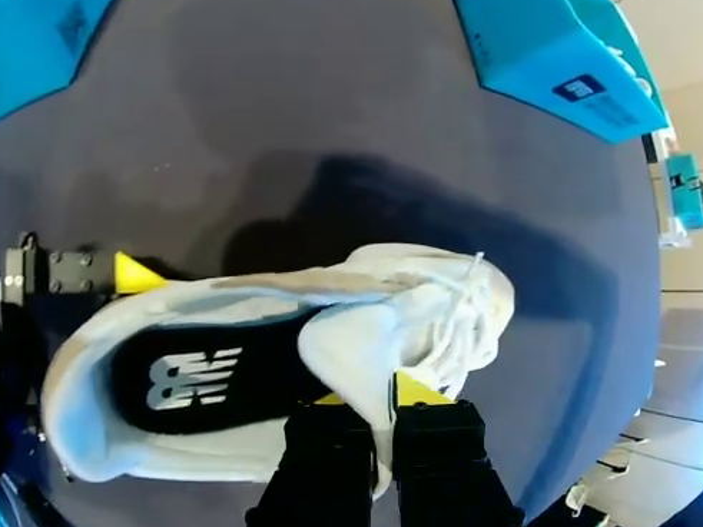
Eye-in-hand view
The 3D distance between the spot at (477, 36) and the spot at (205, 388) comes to 16 in.
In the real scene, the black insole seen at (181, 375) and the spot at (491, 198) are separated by 11 in, point to point.
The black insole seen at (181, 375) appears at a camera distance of 5 in.
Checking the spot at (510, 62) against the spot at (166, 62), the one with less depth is the spot at (166, 62).
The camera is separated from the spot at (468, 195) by 10 in.
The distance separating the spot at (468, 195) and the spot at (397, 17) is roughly 8 in.
